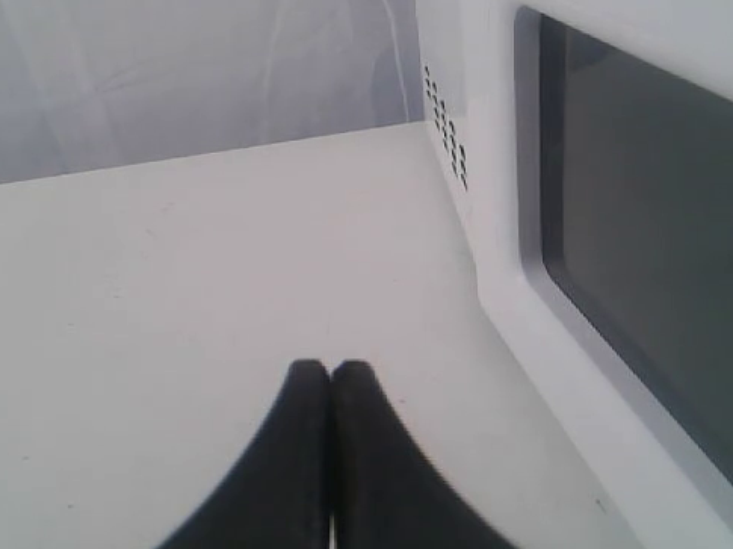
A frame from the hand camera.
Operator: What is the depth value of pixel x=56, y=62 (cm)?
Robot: 61.8 cm.
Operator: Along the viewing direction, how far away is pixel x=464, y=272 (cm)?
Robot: 44.4 cm.
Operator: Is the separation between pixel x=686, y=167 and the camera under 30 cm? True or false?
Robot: True.
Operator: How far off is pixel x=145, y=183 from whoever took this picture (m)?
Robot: 0.598 m.
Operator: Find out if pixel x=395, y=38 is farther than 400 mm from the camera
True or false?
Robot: True.
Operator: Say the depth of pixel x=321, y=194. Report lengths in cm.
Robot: 54.4 cm.
